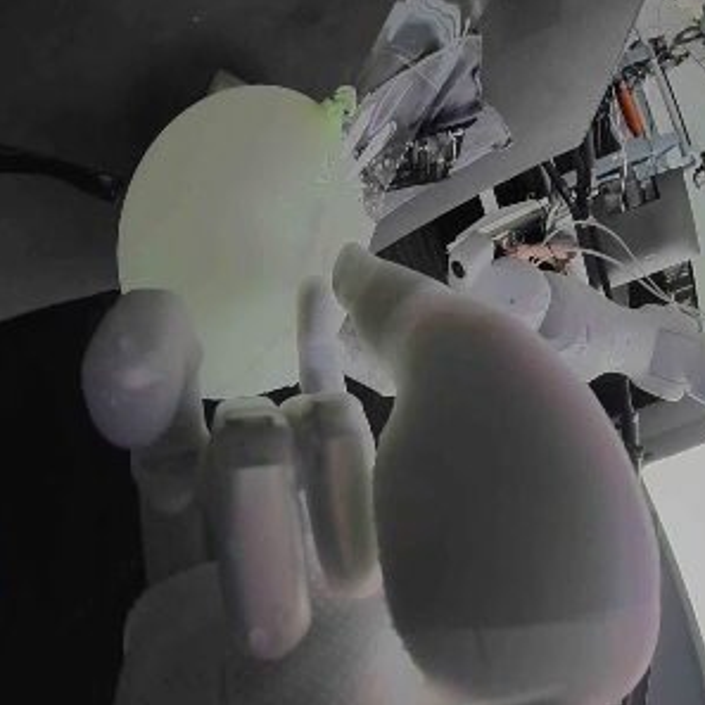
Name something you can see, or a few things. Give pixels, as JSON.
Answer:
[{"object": "balloon", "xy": [231, 229]}]

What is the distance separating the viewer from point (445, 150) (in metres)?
0.336

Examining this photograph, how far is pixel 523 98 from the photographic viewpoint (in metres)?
0.319

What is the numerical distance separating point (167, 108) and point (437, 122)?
0.857 feet

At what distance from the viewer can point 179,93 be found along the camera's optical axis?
0.164 m

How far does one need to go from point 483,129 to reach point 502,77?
0.092m

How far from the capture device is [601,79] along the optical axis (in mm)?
289

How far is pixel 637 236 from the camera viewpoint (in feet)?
2.969

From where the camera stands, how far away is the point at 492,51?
229mm

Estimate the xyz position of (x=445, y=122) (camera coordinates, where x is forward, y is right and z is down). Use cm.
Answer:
(30.1, 9.5, -20.0)

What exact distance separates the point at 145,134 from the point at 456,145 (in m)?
0.310

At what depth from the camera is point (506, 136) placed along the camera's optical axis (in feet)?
1.311

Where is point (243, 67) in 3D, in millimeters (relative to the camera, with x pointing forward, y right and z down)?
(172, -74, -147)

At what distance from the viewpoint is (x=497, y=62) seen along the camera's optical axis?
0.809 feet
